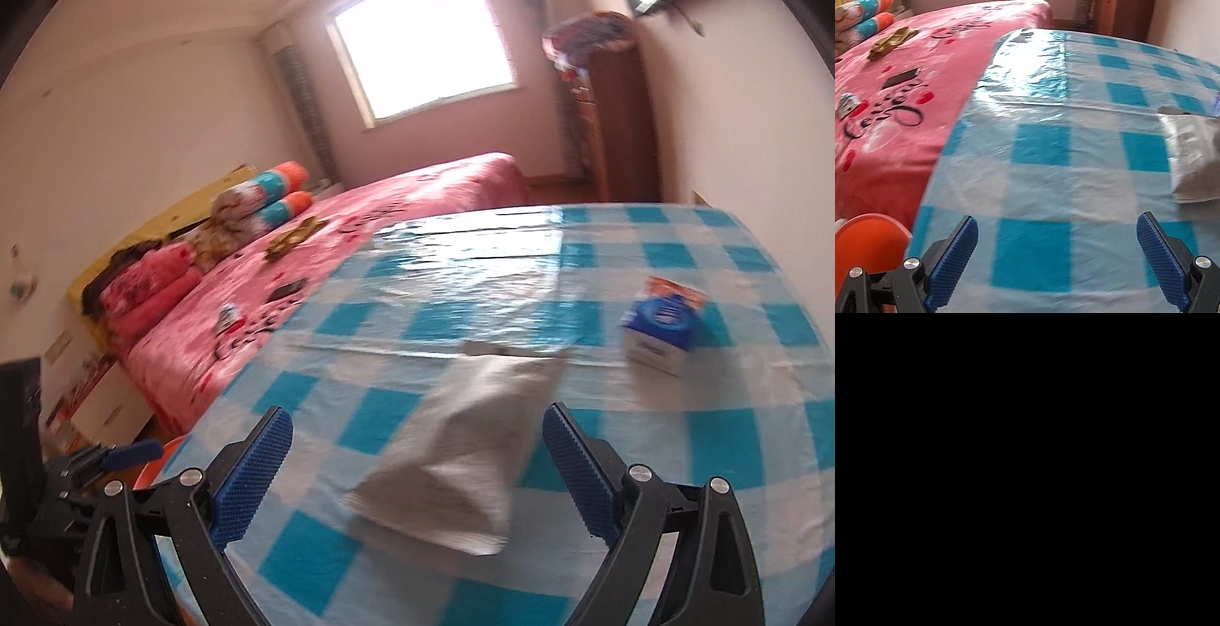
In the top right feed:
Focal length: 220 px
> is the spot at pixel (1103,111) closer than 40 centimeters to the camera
yes
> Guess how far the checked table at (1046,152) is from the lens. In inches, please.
I'd estimate 8.4 inches.
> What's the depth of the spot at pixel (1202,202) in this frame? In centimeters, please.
Looks like 16.5 centimeters.
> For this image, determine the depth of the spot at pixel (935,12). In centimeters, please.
That's 146.1 centimeters.
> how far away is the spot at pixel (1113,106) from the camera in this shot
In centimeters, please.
26.3 centimeters or so.
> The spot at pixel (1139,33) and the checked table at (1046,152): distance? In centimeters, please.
Roughly 174.2 centimeters in a straight line.
